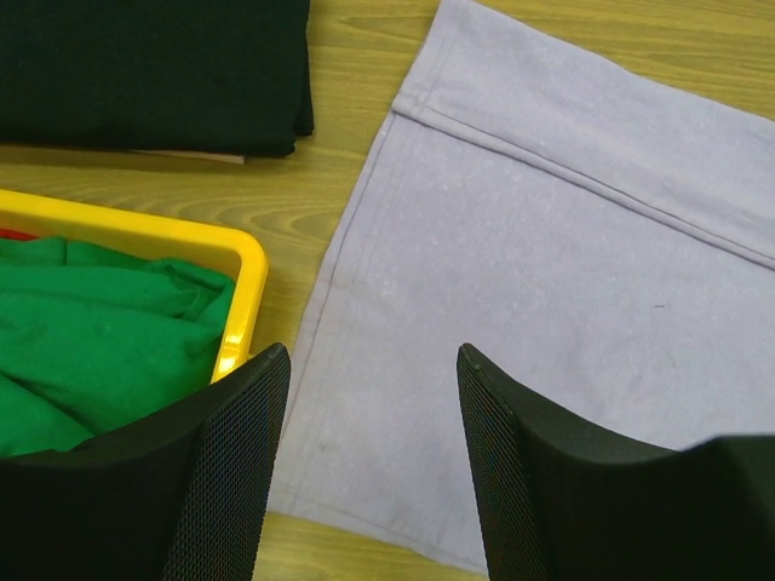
My fingers vs the black t-shirt @ x=195, y=75: how far apart, left to right? Report lengths in cm.

11.7 centimetres to the left

How far must the end effector move forward until its tips are level with the black t-shirt @ x=195, y=75? Report lengths in cm.

Around 21.6 centimetres

What lateral offset separates the cloth @ x=563, y=212 from the gripper's fingertips? Report lengths in cm.

12.5 centimetres to the right

How far in front of the tool tip does the cloth @ x=563, y=212 sit along the tool axis, ignoring sideways offset? Report lengths in cm.

Around 17.1 centimetres

